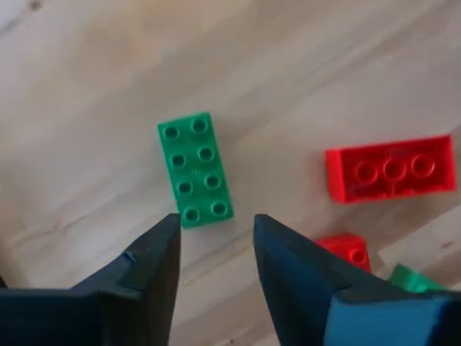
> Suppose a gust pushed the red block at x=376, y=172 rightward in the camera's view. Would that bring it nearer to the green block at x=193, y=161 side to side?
no
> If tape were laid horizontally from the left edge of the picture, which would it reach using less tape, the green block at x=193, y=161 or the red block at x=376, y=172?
the green block
